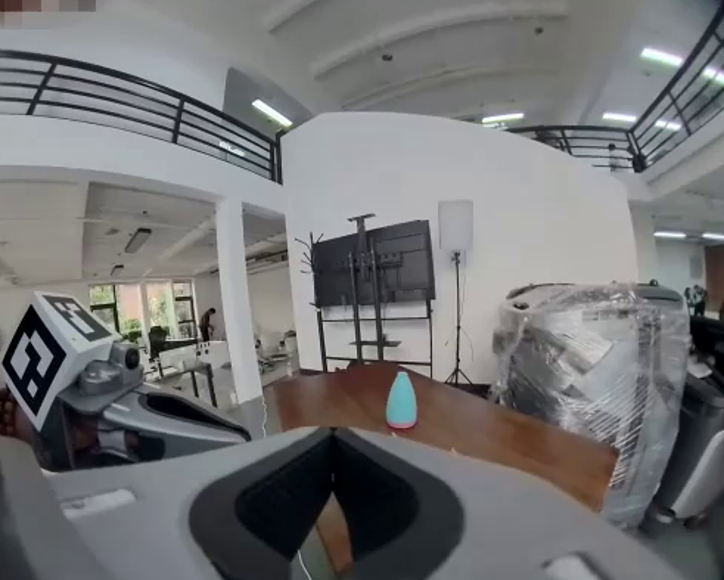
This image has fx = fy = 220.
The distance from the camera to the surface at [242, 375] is 79.8 in.
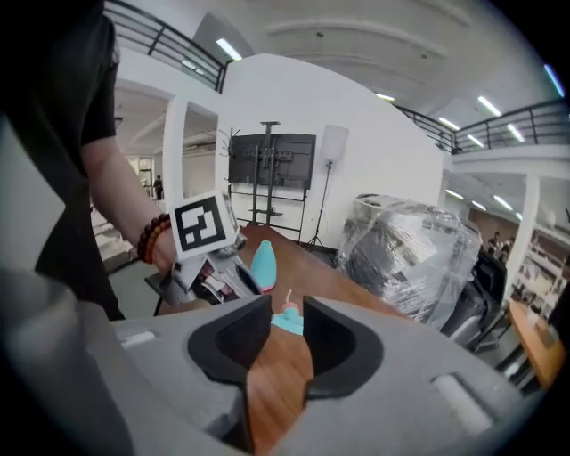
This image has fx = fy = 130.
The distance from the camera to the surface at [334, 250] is 74.4 in.
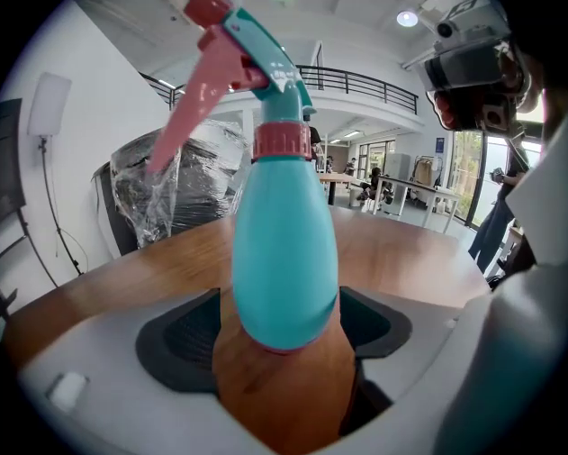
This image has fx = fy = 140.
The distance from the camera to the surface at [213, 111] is 102.7 in.
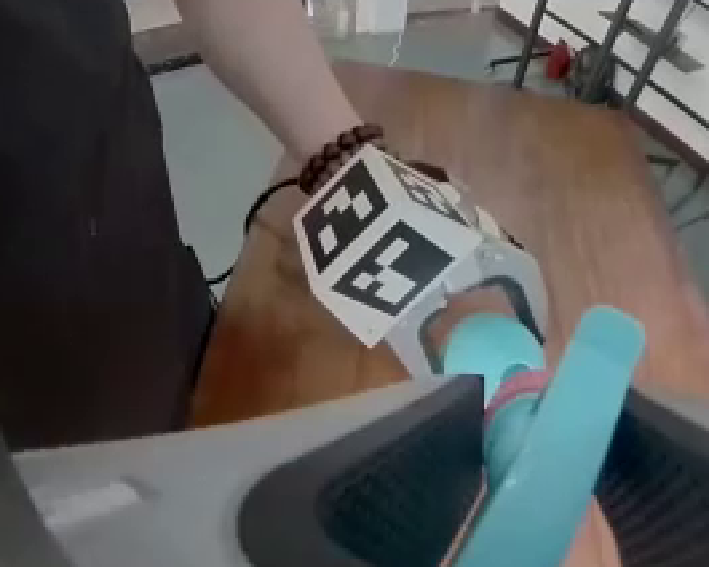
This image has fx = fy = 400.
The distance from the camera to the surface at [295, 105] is 11.4 in.
